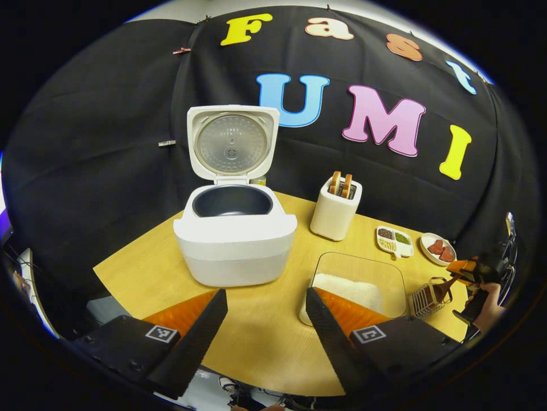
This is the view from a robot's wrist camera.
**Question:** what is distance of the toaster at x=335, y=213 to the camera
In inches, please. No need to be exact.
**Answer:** 20 in

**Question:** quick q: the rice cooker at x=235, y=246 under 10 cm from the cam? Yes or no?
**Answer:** no

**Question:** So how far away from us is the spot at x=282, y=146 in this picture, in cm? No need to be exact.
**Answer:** 78 cm

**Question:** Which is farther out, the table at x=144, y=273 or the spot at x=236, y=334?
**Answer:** the table at x=144, y=273

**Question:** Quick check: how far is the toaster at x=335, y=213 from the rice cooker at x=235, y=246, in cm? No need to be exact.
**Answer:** 34 cm

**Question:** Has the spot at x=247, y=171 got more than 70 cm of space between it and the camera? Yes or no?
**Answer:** no

